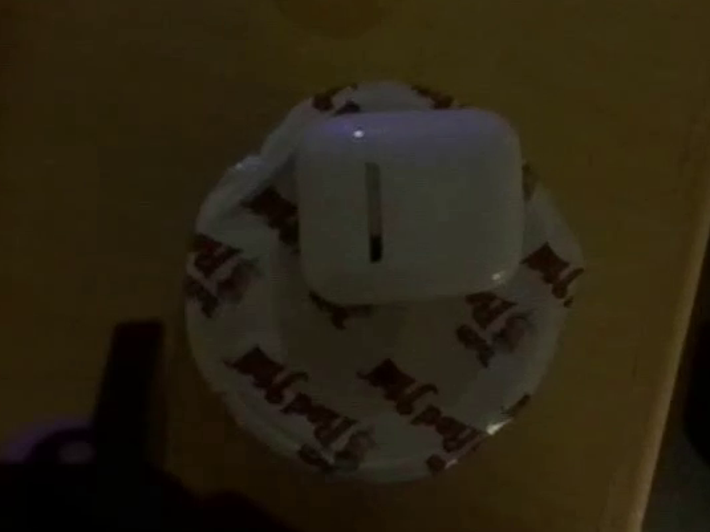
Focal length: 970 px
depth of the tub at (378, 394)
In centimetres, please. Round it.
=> 24 centimetres.
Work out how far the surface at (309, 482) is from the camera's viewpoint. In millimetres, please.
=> 326 millimetres.
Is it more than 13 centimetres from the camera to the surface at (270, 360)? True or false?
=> True.
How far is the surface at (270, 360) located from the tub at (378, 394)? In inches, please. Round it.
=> 1 inch.
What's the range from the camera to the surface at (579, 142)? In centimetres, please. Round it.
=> 35 centimetres.
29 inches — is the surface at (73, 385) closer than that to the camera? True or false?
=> True.
